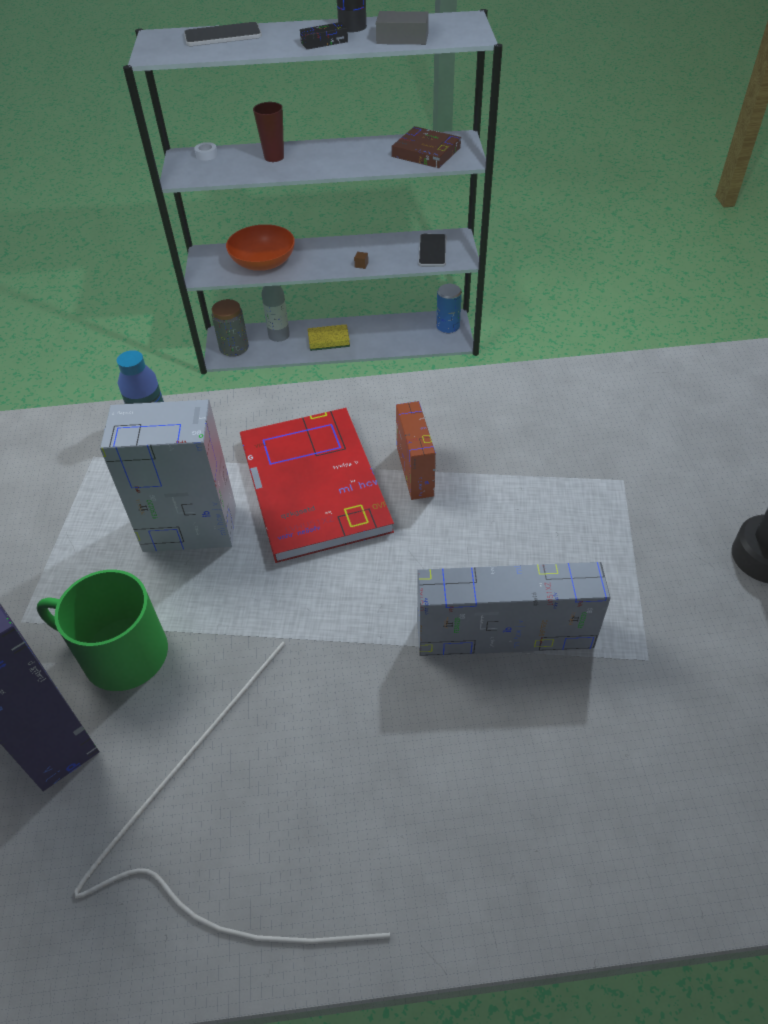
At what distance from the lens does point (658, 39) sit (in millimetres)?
3594

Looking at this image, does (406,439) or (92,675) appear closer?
(92,675)

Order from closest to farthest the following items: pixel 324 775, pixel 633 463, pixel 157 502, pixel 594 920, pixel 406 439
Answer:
pixel 594 920 → pixel 324 775 → pixel 157 502 → pixel 406 439 → pixel 633 463

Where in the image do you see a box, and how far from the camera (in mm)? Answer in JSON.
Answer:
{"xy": [170, 474], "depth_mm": 807}

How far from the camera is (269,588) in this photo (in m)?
0.862

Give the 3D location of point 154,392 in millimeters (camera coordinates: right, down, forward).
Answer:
(-275, -143, 978)

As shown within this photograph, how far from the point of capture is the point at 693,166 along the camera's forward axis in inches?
112.61

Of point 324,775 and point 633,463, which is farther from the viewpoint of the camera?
point 633,463

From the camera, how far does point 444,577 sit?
0.756 meters

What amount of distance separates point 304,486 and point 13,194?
2.520 meters

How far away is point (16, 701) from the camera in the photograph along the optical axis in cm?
63.4

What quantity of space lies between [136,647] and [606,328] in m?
1.864

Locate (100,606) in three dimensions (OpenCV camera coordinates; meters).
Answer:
(-0.281, 0.094, 0.810)

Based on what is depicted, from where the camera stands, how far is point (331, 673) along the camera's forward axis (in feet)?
2.609

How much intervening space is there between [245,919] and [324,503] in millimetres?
428

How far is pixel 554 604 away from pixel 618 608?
0.126 meters

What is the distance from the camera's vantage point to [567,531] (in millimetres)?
901

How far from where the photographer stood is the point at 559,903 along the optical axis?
655 mm

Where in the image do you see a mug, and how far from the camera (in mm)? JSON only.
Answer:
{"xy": [104, 619], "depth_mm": 825}
